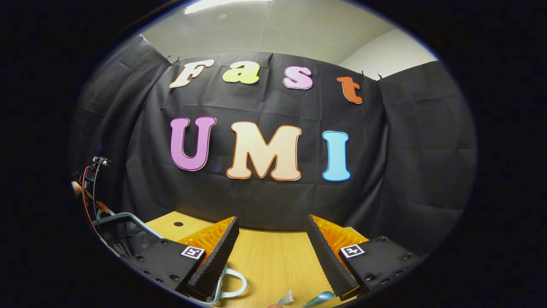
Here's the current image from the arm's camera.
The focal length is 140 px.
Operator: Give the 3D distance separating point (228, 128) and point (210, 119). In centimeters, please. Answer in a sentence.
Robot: Measured point to point, point (228, 128) and point (210, 119) are 10.5 centimetres apart.
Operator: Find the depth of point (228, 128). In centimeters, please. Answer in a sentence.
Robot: Along the camera's viewing axis, point (228, 128) is 65.0 centimetres out.
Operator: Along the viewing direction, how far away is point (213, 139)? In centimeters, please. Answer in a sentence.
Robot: The z-distance from the camera to point (213, 139) is 63.3 centimetres.
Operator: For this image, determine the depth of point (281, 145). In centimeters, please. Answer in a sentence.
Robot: Seen from the camera, point (281, 145) lies at a depth of 69.9 centimetres.
